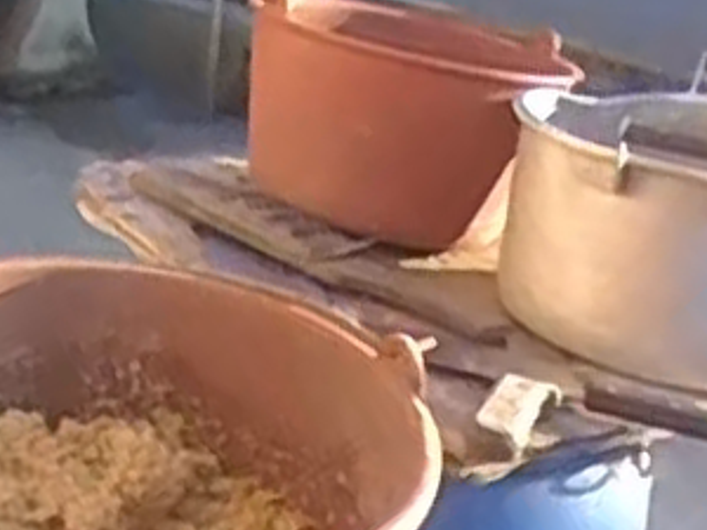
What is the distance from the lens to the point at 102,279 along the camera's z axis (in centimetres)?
79.3

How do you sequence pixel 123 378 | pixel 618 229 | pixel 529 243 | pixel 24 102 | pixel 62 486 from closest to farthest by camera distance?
pixel 62 486
pixel 123 378
pixel 618 229
pixel 529 243
pixel 24 102

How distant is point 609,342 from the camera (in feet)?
3.33

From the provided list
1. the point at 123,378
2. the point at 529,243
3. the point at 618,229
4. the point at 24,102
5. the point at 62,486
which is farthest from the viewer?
the point at 24,102

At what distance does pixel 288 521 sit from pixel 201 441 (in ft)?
0.23

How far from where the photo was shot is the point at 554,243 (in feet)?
3.41

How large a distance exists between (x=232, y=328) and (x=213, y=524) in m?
0.10

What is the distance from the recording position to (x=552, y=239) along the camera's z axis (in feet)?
3.42

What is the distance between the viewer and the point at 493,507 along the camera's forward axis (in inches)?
40.06

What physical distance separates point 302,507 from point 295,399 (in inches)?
2.20

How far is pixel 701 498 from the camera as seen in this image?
6.041 feet

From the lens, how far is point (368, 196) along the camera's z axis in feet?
3.71

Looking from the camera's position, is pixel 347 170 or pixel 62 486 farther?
pixel 347 170

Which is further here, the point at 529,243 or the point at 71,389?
the point at 529,243

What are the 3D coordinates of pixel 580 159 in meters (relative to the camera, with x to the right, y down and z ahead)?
(0.150, -0.071, 1.005)

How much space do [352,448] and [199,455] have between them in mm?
96

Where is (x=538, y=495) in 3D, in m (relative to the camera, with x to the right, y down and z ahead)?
(0.123, 0.155, 1.029)

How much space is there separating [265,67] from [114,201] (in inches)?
6.22

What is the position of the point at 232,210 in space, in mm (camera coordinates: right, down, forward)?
(-93, -42, 1135)

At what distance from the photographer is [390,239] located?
114.1cm

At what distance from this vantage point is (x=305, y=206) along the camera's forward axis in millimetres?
1133

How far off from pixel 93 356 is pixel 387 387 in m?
0.18

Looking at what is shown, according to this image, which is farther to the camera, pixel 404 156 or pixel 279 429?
pixel 404 156
